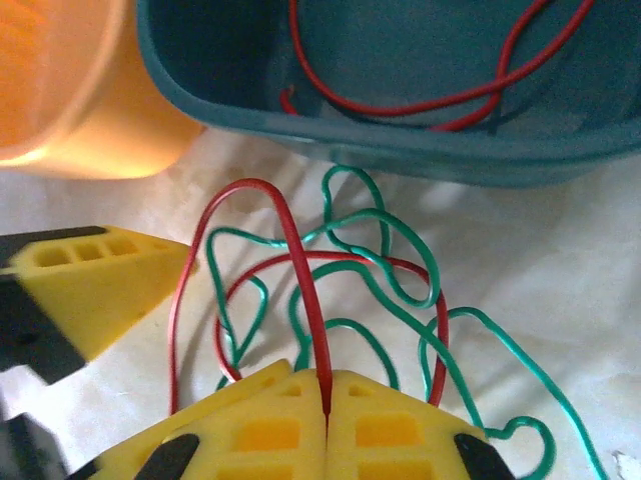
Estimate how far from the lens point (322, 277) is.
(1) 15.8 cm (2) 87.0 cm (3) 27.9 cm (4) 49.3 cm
1

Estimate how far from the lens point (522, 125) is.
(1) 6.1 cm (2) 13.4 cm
2

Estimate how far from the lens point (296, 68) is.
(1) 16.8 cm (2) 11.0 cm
1

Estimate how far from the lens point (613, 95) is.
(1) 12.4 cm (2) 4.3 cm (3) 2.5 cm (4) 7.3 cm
1

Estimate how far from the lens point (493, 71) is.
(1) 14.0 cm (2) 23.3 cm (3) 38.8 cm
1

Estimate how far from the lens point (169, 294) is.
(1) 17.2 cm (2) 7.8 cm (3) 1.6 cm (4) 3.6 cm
1

